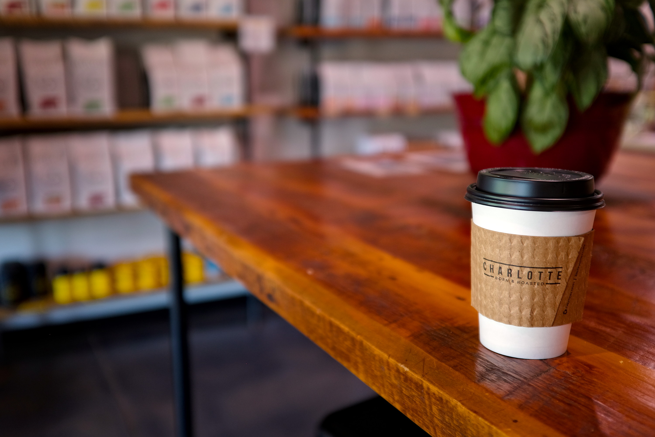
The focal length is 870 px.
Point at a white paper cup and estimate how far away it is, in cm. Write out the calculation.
Location: (532, 219)
Edges: (522, 358), (538, 169)
Size in the image = sqrt((538 - 522)^2 + (358 - 169)^2) = 190 px
Real size ≈ 12.4 cm
Distance = focal length * real size / size in the image = 870 * 12.4 / 190 = 56.8 cm
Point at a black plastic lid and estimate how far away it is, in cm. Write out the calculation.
Location: (535, 189)
Edges: (469, 187), (602, 193)
Size in the image = sqrt((602 - 469)^2 + (193 - 187)^2) = 133 px
Real size ≈ 8.6 cm
Distance = focal length * real size / size in the image = 870 * 8.6 / 133 = 56.3 cm
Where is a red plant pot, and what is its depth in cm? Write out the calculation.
Location: (566, 153)
Edges: (464, 142), (619, 134)
Size in the image = sqrt((619 - 464)^2 + (142 - 134)^2) = 155 px
Real size ≈ 18.1 cm
Distance = focal length * real size / size in the image = 870 * 18.1 / 155 = 101.6 cm
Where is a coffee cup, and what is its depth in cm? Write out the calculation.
Location: (531, 257)
Edges: (522, 358), (538, 169)
Size in the image = sqrt((538 - 522)^2 + (358 - 169)^2) = 190 px
Real size ≈ 12.4 cm
Distance = focal length * real size / size in the image = 870 * 12.4 / 190 = 56.8 cm
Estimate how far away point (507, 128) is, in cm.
94.9
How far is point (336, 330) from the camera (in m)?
0.666
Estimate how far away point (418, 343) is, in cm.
61.8
